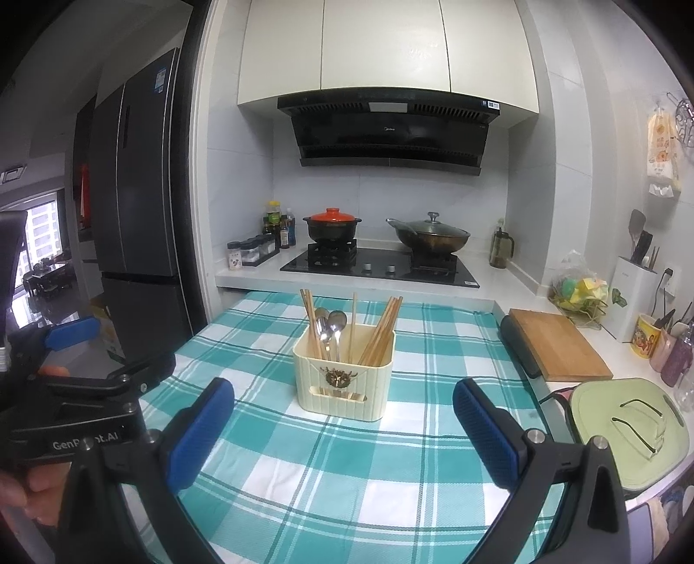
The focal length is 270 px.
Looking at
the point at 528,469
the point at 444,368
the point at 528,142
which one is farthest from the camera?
the point at 528,142

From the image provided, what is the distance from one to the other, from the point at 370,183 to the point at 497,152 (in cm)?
70.8

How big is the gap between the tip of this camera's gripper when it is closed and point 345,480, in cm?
29.7

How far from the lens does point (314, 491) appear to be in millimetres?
304

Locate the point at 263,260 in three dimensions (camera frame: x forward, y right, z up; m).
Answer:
(1.144, -0.349, 0.173)

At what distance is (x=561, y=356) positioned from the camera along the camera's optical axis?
1.426ft

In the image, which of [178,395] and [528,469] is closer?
[528,469]

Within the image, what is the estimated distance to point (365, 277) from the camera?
954 millimetres

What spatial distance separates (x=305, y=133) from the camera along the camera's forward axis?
3.454ft

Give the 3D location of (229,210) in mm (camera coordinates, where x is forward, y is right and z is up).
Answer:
(1000, -473, 375)

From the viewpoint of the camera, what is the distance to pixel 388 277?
94.0cm

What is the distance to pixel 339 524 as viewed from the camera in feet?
0.835

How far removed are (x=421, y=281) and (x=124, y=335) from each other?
1.733 m

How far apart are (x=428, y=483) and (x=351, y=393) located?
19.3 centimetres

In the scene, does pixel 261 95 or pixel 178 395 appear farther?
pixel 261 95

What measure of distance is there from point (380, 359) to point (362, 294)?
1.388 feet

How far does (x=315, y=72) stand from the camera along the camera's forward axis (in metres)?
0.762

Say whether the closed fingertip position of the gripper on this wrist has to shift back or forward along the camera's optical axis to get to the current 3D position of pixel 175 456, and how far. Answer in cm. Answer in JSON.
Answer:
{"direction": "back", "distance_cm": 6.8}

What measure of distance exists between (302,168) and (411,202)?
1.970 ft

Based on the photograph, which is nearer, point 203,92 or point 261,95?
point 203,92

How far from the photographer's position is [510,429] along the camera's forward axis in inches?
2.90

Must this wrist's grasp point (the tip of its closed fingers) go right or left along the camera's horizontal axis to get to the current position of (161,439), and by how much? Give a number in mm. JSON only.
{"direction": "left", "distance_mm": 62}

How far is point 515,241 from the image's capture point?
3.426 feet

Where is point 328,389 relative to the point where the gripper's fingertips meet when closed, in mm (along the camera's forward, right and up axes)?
(290, -24, -110)

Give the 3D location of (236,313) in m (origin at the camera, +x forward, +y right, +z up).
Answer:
(0.799, -0.336, -0.041)

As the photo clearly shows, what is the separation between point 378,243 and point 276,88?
3.004 feet

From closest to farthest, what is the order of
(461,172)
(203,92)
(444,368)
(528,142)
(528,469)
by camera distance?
(528,469) → (444,368) → (203,92) → (528,142) → (461,172)
